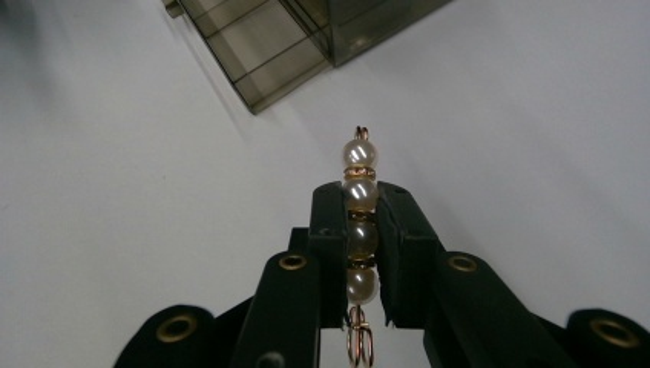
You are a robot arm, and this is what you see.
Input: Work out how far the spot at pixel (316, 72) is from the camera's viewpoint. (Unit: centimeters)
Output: Approx. 22.2 centimeters.
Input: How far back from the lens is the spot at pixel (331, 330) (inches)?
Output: Approx. 6.7 inches.
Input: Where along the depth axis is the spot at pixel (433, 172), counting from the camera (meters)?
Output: Approx. 0.192 meters.
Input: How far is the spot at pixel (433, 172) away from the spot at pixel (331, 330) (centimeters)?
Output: Approx. 10.3 centimeters.
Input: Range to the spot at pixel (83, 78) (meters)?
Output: Approx. 0.249 meters.
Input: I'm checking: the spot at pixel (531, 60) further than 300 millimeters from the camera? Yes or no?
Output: No.
